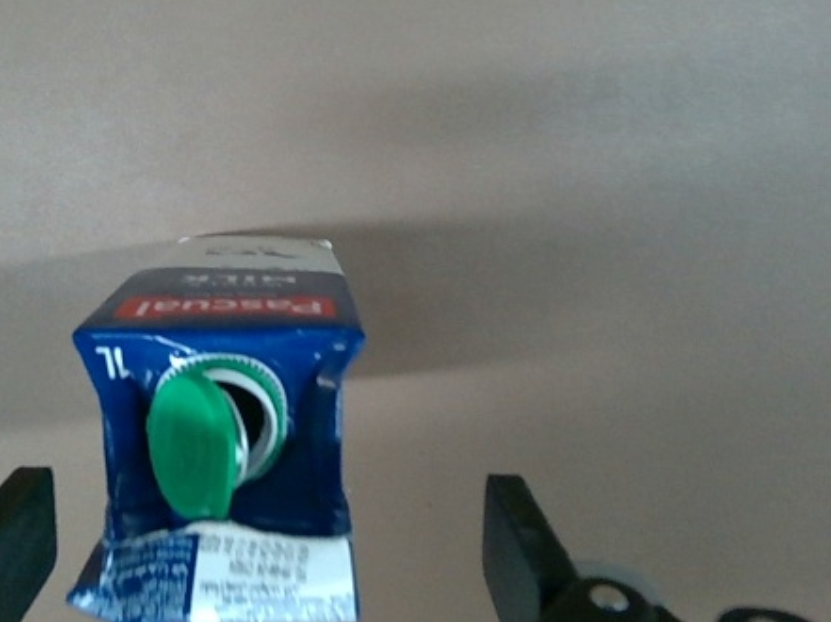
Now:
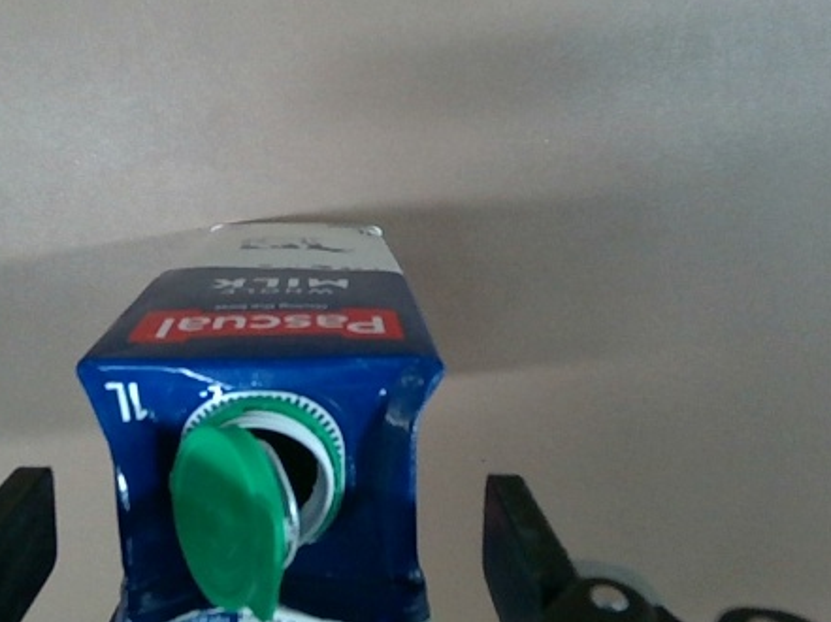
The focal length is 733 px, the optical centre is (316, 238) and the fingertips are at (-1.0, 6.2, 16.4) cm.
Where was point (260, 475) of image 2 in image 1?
[218, 408]
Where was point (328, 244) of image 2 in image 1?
[282, 251]
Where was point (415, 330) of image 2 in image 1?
[346, 311]
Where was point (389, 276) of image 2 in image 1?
[331, 275]
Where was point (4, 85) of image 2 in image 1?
out of view
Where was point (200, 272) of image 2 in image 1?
[171, 271]
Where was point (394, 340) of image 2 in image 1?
[328, 318]
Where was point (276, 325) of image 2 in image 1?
[233, 306]
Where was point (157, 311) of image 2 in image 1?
[136, 297]
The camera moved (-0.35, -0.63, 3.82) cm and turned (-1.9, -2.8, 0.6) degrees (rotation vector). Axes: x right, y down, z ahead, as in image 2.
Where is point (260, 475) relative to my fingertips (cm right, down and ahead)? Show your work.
Match in image 1: (218, 408)
Lens distortion: small
With the camera's turn undone = (218, 408) rotated by (1.9, 2.8, -0.6) degrees = (256, 383)
Parallax in y = 383 − 475 = -92 px
Pixels from centre = 383 − 238 = 145 px
Depth = (focal length × move down − pixels from centre × move ahead) ÷ parallax = (733 × (-0.63) − 145 × 3.82) ÷ (-92) = (-461.79 − 553.9) ÷ (-92) = -1015.69 ÷ (-92) = 11.0 cm
Right of the camera = (x − centre x) × depth ÷ focal length = (260 − 316) × 11.0 ÷ 733 = -0.8 cm
Down from the camera = (y − centre y) × depth ÷ focal length = (475 − 238) × 11.0 ÷ 733 = 3.6 cm
From the fingertips = (right, down, depth) − fingertips = (-0.8, 3.6, 11.0) − (-1.0, 6.2, 16.4) = (0.2, -2.6, -5.4) cm
Would the fingertips close on that exact spot? no
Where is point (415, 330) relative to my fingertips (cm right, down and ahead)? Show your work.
Match in image 1: (346, 311)
Lens distortion: small
With the camera's turn undone = (346, 311) rotated by (1.9, 2.8, -0.6) degrees = (382, 286)
Parallax in y = 286 − 330 = -44 px
Pixels from centre = 286 − 238 = 48 px
Depth = (focal length × move down − pixels from centre × move ahead) ÷ parallax = (733 × (-0.63) − 48 × 3.82) ÷ (-44) = (-461.79 − 183.36) ÷ (-44) = -645.15 ÷ (-44) = 14.7 cm
Right of the camera = (x − centre x) × depth ÷ focal length = (415 − 316) × 14.7 ÷ 733 = 2.0 cm
Down from the camera = (y − centre y) × depth ÷ focal length = (330 − 238) × 14.7 ÷ 733 = 1.8 cm
From the fingertips = (right, down, depth) − fingertips = (2.0, 1.8, 14.7) − (-1.0, 6.2, 16.4) = (3.0, -4.4, -1.7) cm
Would the fingertips close on that exact spot? no
